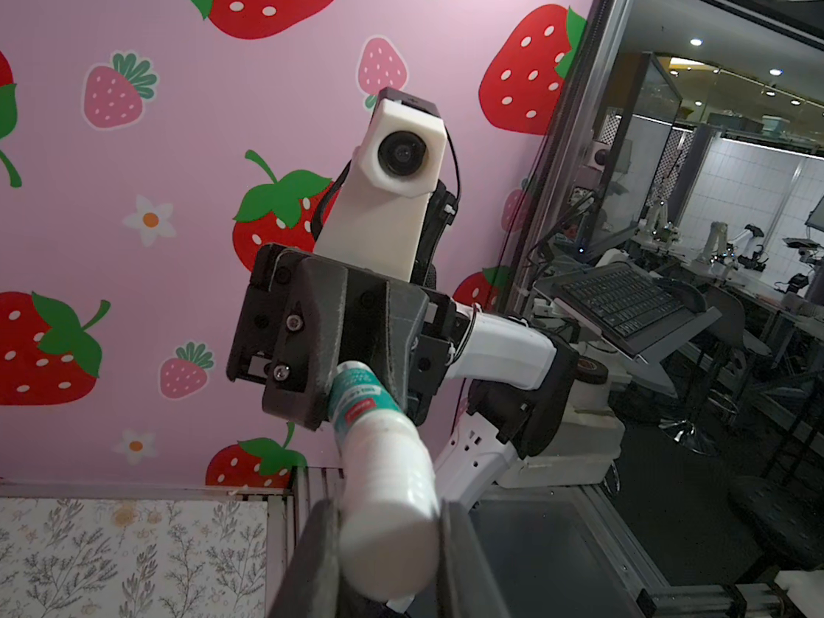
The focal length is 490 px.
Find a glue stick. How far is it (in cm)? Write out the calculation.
Location: (388, 502)
Opposite edges: (344, 483), (433, 475)
Apparent size = √((433 − 344)² + (483 − 475)²) = 89 px
Physical size ≈ 1.6 cm
Distance = focal length × physical size ÷ apparent size = 490 × 1.6 ÷ 89 = 8.8 cm
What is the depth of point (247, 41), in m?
0.59
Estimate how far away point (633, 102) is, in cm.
54.2
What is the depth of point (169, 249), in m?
0.65
